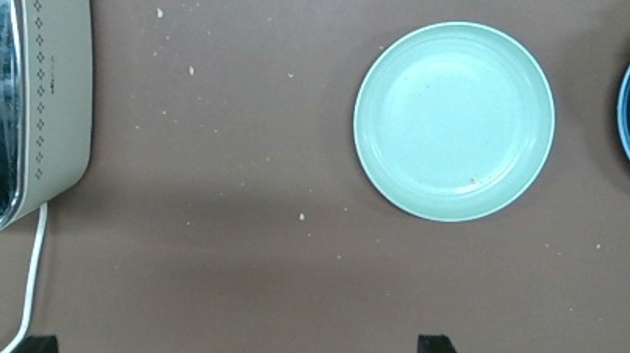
Is the mint-green plate at (455, 105) too wide to fit between gripper fingers that open to 0.4 m?
no
Tell me which way the mint-green plate at (455, 105) should move sideways to be centred in the frame.
left
